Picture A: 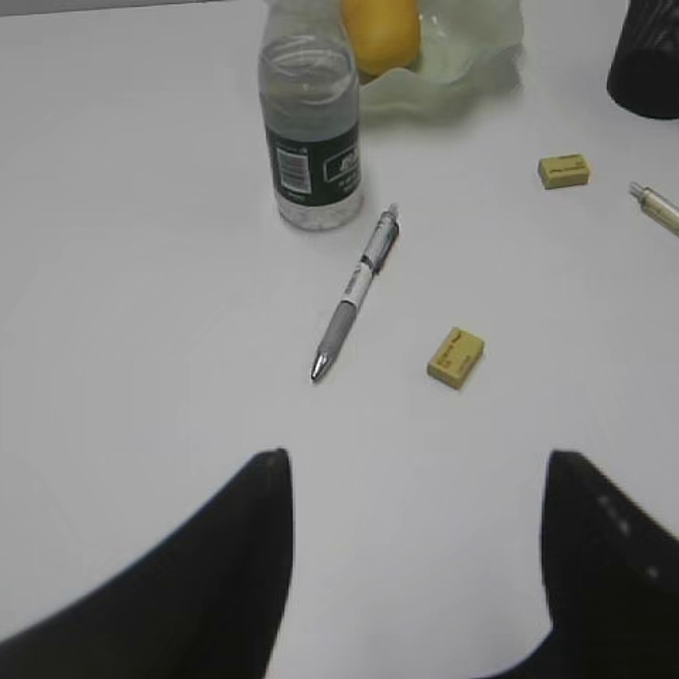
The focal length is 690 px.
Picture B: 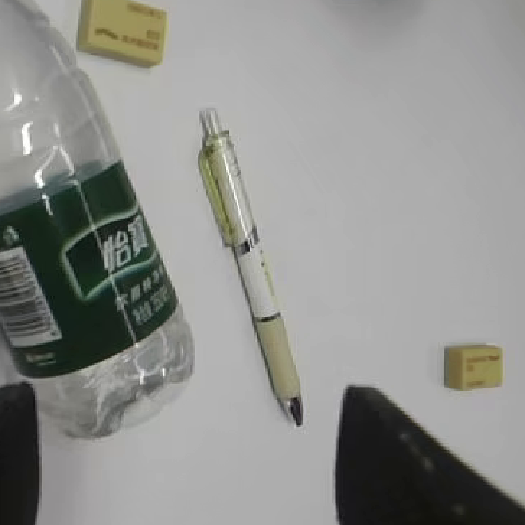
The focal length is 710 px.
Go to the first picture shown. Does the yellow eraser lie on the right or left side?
right

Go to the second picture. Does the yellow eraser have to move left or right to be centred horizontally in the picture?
right

